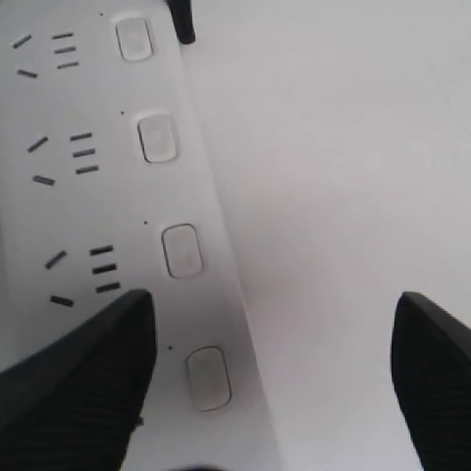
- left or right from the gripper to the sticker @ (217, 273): not in this picture
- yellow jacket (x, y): not in the image
- switch (x, y): (206, 378)
